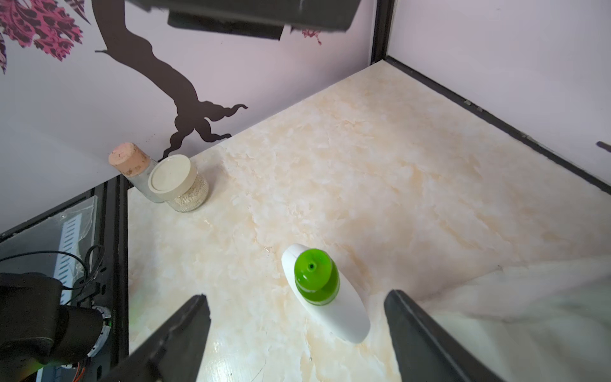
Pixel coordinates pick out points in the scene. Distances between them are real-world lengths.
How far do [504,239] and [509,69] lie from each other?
28.9 centimetres

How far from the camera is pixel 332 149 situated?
441mm

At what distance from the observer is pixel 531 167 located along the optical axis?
0.346 metres

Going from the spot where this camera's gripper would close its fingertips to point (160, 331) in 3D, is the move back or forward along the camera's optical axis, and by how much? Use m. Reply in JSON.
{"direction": "back", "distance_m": 0.023}

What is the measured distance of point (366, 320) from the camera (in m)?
0.162

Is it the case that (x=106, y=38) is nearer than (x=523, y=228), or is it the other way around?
(x=523, y=228)

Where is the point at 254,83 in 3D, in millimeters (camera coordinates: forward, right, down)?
(518, -105, -226)

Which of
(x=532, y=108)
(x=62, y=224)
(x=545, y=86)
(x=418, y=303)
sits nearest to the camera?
(x=418, y=303)

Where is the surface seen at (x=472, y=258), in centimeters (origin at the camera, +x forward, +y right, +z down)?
(29.5, 24.1, 9.5)

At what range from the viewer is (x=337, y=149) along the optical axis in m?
0.437

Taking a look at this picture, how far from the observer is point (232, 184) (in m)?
0.437

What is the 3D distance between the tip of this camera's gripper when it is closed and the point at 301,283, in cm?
3.5

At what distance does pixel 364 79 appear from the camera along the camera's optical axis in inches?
21.37

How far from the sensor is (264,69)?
1.665 feet

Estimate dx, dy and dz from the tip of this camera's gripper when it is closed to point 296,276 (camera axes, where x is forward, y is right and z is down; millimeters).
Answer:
(37, -1, 3)

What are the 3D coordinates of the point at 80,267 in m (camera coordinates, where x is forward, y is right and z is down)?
(0.382, -0.387, 0.141)

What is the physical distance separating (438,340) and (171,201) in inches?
16.36

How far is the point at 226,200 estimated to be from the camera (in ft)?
1.373

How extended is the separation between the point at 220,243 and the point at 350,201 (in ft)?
0.775

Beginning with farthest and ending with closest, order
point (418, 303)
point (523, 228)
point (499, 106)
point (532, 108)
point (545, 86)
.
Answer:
point (499, 106), point (532, 108), point (545, 86), point (523, 228), point (418, 303)

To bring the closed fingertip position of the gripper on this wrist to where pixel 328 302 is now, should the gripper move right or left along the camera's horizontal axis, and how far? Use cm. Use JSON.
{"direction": "right", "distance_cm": 2.0}

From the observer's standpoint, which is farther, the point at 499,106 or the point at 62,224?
the point at 62,224

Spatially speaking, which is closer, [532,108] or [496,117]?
[532,108]

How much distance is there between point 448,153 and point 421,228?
0.510 feet

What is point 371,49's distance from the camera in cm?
59.9

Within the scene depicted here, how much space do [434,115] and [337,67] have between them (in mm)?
282

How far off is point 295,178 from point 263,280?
18.1 cm
